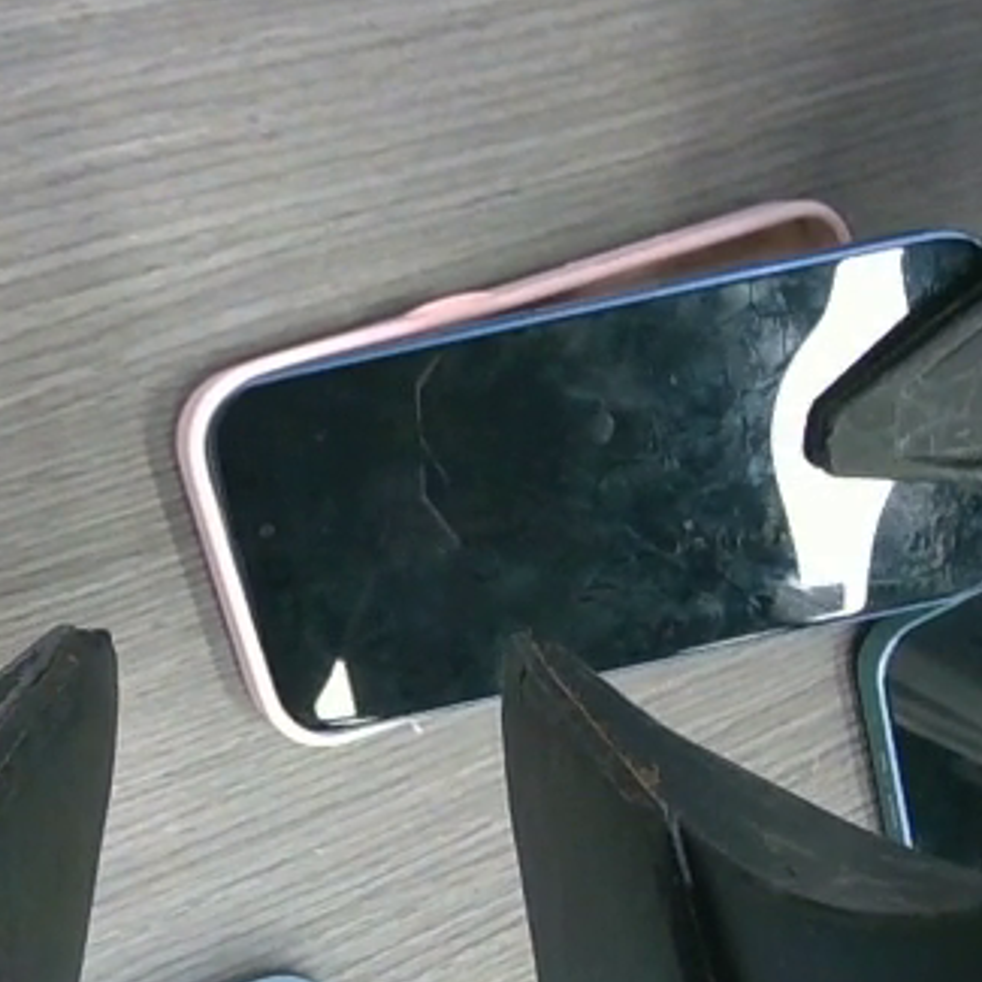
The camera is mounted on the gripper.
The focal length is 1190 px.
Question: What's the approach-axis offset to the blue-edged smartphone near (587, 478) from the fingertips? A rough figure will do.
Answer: 7 centimetres.

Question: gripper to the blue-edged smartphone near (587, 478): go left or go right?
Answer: Right.

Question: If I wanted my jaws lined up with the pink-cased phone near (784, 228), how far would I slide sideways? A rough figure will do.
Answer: 10 centimetres right.

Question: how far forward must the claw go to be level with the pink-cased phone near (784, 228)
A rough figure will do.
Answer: 13 centimetres.

